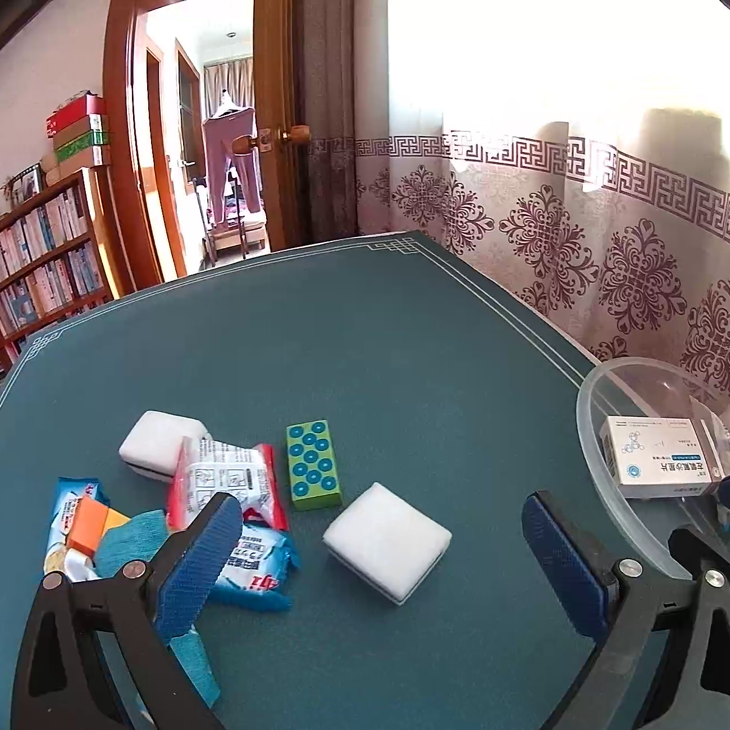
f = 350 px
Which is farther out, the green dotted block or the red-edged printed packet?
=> the green dotted block
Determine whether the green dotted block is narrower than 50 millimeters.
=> yes
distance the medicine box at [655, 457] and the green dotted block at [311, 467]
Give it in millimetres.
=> roughly 235 millimeters
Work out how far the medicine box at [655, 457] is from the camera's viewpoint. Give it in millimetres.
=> roughly 185 millimeters
